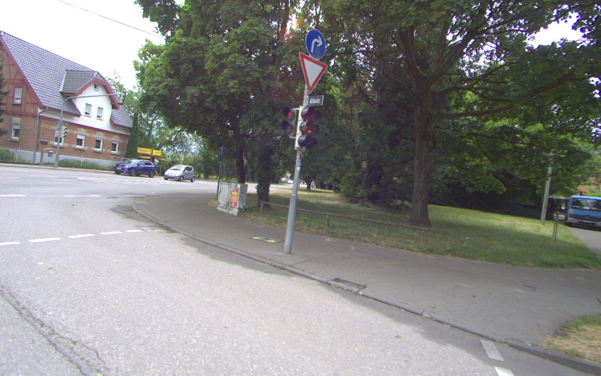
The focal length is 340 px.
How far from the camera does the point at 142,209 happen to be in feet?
37.0

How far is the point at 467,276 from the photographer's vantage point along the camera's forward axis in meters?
6.78

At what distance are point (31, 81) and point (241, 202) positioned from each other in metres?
27.8

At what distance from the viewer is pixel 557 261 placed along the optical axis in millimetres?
9226

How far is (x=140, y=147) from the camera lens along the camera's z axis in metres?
41.1

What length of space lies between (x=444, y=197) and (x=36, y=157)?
40.5 meters

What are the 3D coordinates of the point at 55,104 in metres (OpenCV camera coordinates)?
(-21.00, -6.86, 28.89)

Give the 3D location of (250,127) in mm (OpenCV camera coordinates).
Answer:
(-1575, -1806, 10522)

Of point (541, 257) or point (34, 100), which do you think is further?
point (34, 100)

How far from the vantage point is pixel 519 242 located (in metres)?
12.3

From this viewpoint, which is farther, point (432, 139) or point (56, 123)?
point (56, 123)

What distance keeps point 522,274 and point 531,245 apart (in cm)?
537

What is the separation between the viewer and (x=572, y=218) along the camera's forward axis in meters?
25.9

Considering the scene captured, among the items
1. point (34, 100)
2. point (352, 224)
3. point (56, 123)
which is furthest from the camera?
point (34, 100)

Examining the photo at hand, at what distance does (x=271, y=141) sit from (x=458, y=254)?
6222mm

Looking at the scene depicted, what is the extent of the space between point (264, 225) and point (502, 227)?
46.4 ft

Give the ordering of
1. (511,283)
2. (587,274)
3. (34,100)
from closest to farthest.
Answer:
(511,283) → (587,274) → (34,100)

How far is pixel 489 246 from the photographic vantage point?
10464 millimetres

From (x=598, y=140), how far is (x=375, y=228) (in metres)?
9.89

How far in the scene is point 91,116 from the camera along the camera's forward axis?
32.8 m

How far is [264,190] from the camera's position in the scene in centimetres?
1360

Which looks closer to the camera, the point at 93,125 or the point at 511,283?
the point at 511,283

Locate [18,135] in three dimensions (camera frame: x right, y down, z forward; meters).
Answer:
(-24.57, -4.38, 29.25)
